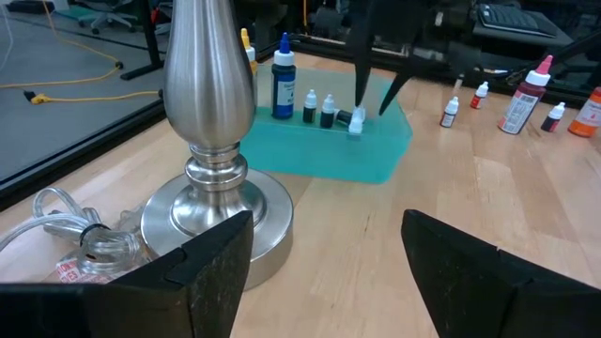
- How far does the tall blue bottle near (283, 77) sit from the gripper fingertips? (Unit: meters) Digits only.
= 0.350
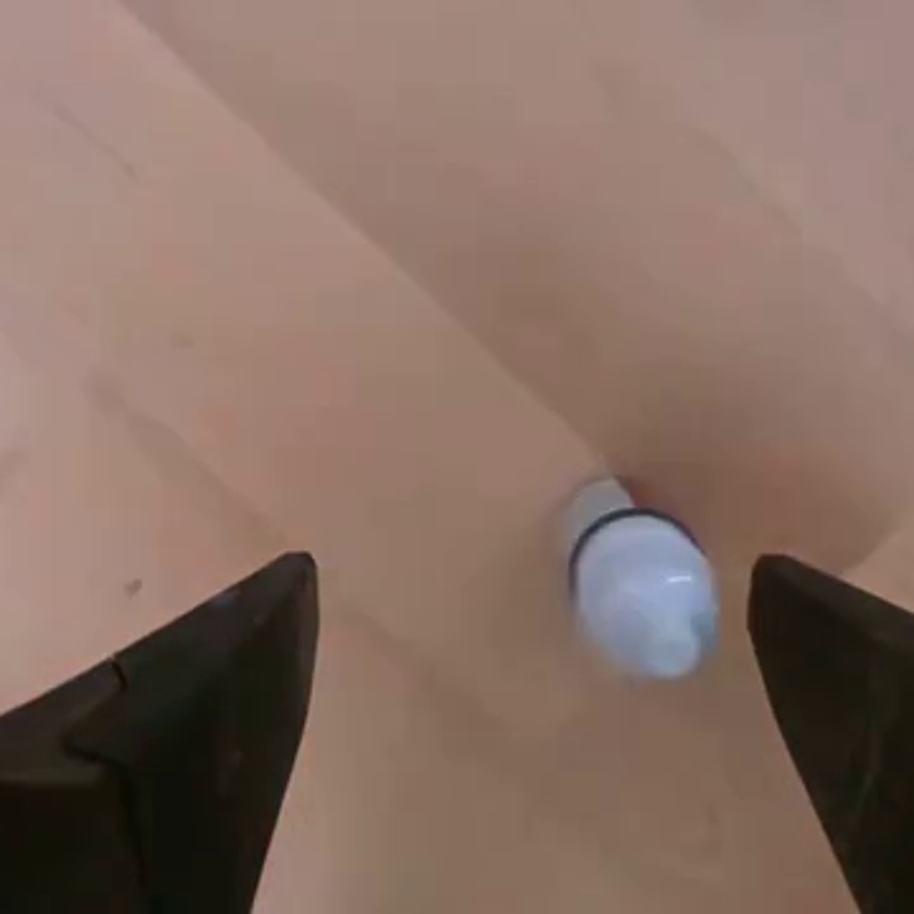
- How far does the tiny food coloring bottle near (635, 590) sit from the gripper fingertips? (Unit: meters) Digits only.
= 0.011
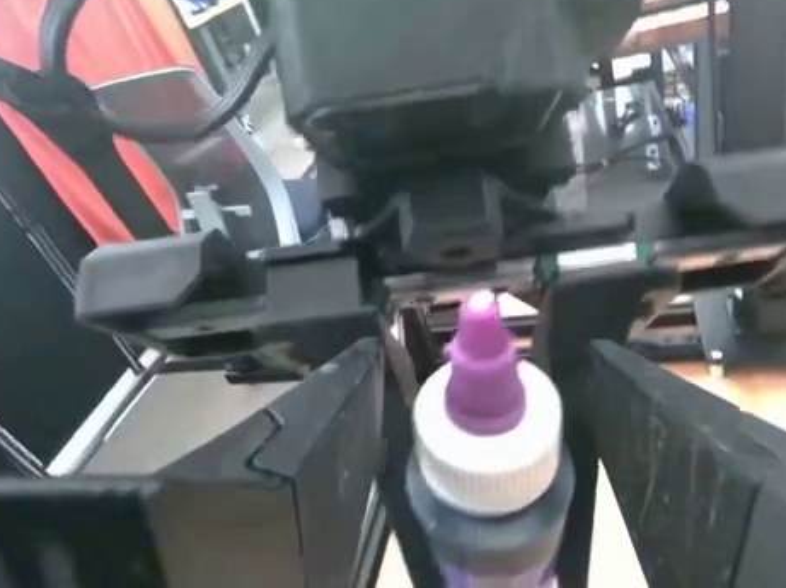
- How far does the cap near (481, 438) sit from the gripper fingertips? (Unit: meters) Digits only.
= 0.016
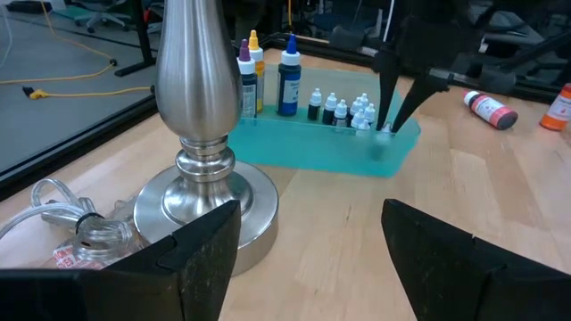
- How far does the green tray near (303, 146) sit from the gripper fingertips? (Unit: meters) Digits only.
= 0.233
